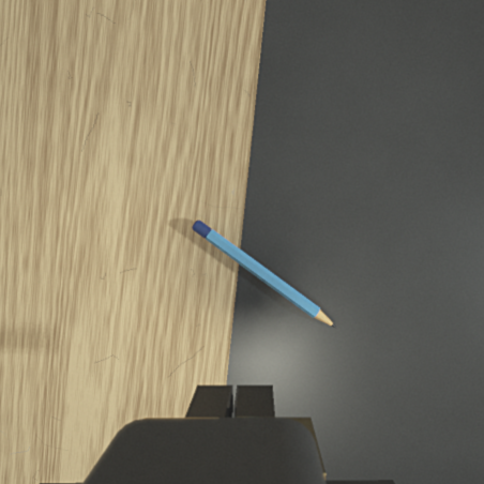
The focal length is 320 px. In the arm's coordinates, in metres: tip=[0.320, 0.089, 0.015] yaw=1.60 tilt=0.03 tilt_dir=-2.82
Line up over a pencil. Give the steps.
Pencil: at (260, 271)
Spot straight below the gripper: (243, 349)
Error right in the image ≈ 0.010 m
Error up in the image ≈ 0.047 m
Image right, in the arm's axes = (cos(yaw), sin(yaw)) = (cos(1.60), sin(1.60)) = (-0.029, 1.000)
Image up, in the arm's axes = (-sin(yaw), cos(yaw)) = (-1.000, -0.029)
Move = error right × image right + error up × image up = 0.010 × (-0.029, 1.000) + 0.047 × (-1.000, -0.029) = (-0.047, 0.009) m
Target = tip + move = (0.320, 0.089) + (-0.047, 0.009) = (0.273, 0.098) m
Length of the move = √((-0.047)² + 0.009²) = 0.048 m
Lined up to begin with (within 0.02 m)? 0.048 ≥ 0.02, so no
